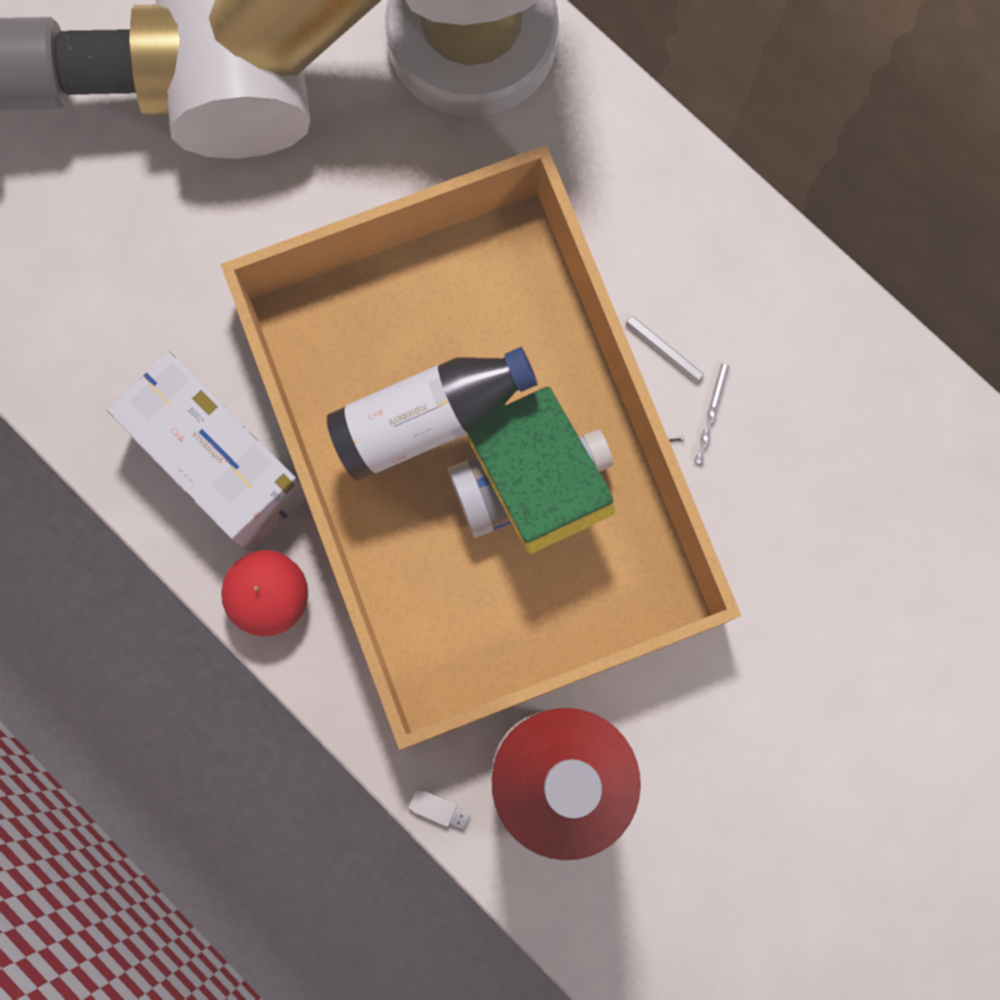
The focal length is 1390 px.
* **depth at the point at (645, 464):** 1.081 metres
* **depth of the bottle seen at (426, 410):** 0.973 metres
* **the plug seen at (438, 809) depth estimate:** 1.033 metres
